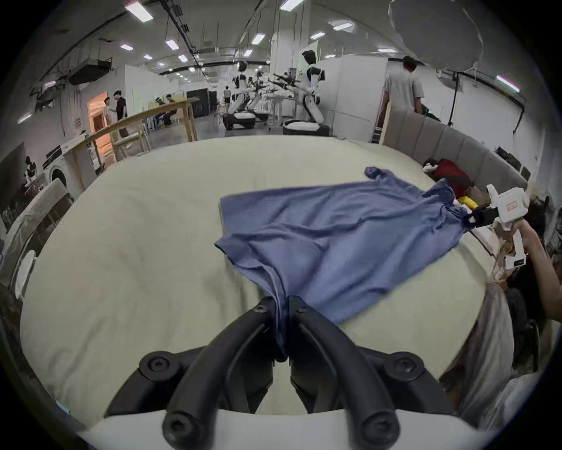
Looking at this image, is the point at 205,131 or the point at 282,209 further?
the point at 205,131

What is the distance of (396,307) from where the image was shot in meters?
0.17

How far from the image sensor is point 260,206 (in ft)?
1.07

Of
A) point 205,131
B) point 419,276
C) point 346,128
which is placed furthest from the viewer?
point 205,131

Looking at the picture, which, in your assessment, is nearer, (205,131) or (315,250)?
(315,250)

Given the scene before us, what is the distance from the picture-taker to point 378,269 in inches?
9.07

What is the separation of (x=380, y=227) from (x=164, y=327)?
1.306ft

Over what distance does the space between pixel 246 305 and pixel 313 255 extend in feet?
0.38

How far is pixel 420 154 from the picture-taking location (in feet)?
2.62

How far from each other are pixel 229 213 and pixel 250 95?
388.6 cm

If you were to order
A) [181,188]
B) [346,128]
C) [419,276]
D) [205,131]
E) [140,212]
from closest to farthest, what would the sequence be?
[419,276]
[140,212]
[181,188]
[346,128]
[205,131]

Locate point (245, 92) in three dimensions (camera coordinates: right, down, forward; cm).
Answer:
(-74.1, -274.7, 267.9)

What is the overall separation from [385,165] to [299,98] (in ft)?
7.12

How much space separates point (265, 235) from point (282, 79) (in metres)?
2.38

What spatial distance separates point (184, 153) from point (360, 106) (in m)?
2.98

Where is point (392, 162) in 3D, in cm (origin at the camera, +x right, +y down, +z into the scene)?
(60.7, -34.3, 73.8)

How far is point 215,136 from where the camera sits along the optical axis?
2.89 meters

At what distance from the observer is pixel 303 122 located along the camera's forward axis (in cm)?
222.2

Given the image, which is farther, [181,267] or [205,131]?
[205,131]

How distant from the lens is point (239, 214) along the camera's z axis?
0.31 meters

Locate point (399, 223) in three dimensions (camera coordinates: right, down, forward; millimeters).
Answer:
(272, -6, 320)

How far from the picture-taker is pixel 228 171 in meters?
0.47

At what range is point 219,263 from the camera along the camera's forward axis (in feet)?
0.76
